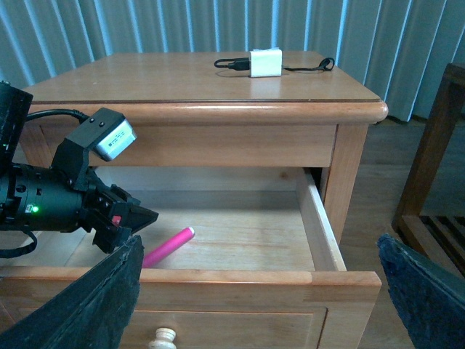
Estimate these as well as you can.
* **lateral move to align with the open drawer at (319, 225):** 9.7cm to the right
* **the open drawer at (319, 225) depth along approach from the jaw tips:** 20.4cm
